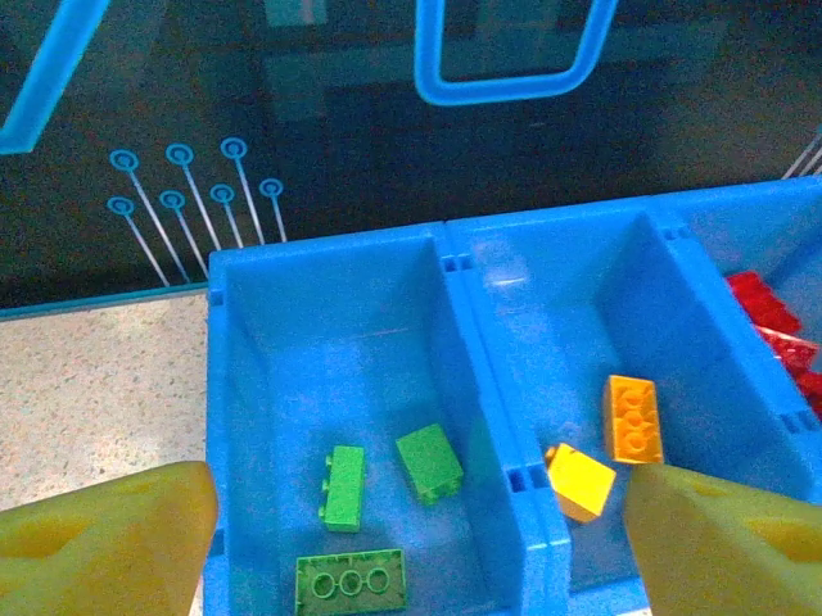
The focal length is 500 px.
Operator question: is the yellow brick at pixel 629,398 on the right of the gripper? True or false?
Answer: true
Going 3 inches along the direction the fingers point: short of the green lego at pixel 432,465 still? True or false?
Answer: true
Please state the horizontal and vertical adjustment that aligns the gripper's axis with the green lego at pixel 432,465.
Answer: The gripper should go 0.9 centimetres right and 16.3 centimetres down.
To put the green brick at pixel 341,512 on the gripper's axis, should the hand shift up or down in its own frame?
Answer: You'd move down.
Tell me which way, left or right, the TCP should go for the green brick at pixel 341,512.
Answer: Pretty sure it's left.
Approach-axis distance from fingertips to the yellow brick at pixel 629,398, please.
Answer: 22.8 centimetres.
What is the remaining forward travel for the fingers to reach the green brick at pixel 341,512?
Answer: Around 14.3 centimetres to go.
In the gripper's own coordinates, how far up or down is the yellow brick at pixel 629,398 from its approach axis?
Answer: It's 15.1 centimetres down.
